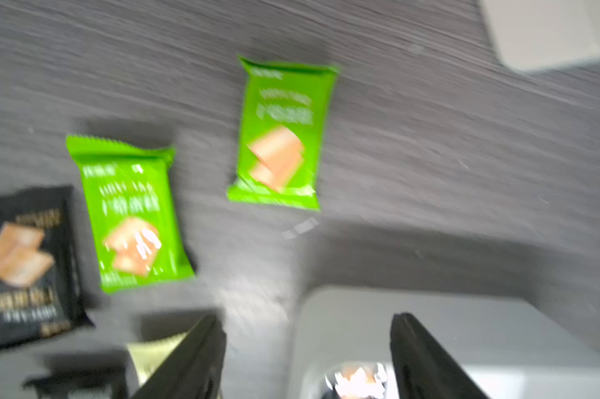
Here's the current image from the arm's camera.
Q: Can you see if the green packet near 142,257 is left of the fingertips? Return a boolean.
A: true
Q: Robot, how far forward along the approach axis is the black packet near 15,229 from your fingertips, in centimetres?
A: 5.4 cm
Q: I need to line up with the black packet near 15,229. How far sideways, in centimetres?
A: 14.6 cm left
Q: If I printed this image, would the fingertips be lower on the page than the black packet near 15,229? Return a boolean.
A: true
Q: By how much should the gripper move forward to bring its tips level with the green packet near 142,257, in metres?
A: 0.056 m
